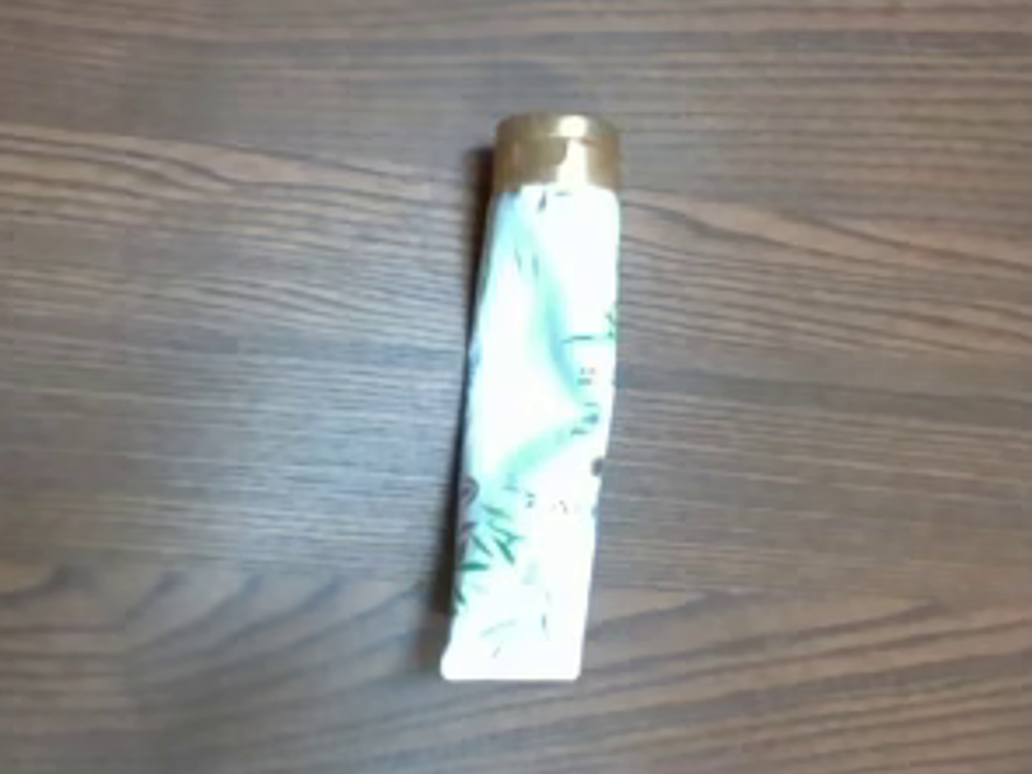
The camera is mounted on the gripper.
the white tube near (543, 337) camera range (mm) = 419
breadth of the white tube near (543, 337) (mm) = 56
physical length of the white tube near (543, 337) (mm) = 207
